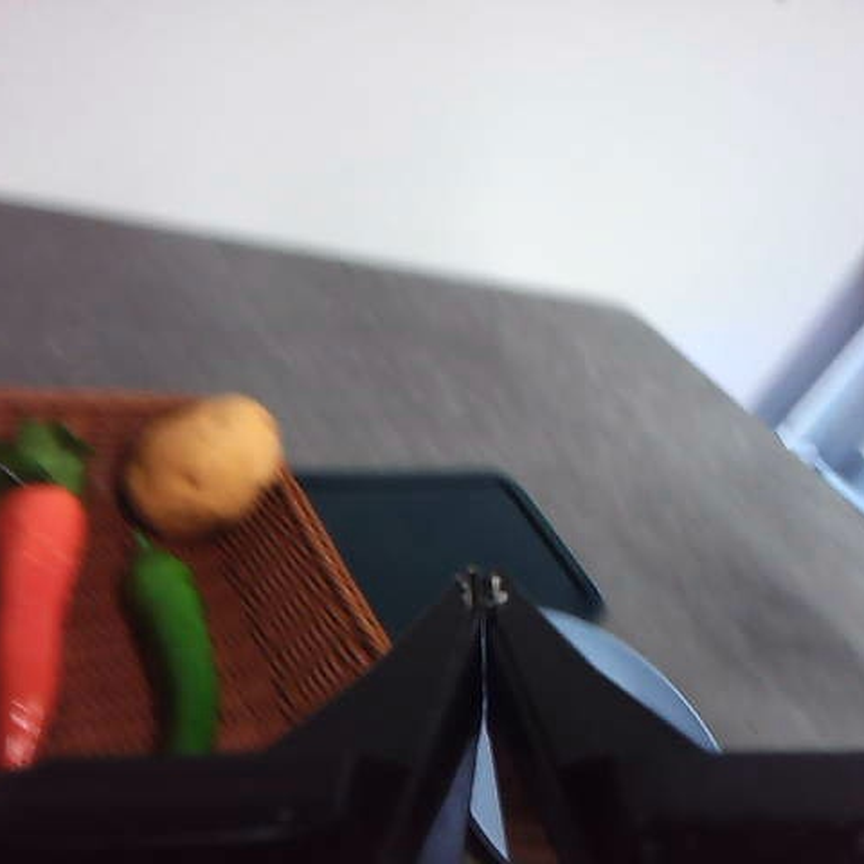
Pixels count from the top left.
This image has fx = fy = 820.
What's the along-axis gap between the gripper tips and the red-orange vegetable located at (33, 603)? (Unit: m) 0.19 m
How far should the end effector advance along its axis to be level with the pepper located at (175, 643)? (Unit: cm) 20 cm
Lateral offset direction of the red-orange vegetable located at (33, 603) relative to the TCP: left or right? left
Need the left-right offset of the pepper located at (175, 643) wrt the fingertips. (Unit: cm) left by 14 cm
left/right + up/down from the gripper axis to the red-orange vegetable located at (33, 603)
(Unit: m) left by 0.19 m, down by 0.12 m
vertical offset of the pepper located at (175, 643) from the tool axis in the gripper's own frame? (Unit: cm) down by 15 cm
